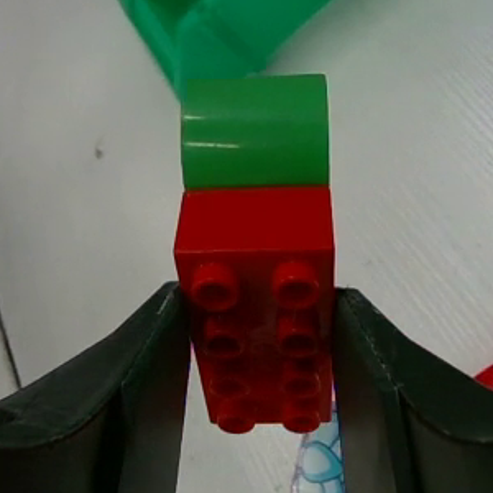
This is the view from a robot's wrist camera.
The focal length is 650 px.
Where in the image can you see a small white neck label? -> not in the image
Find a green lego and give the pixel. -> 253,129
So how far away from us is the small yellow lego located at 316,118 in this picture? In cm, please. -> not in the image
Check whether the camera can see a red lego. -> yes
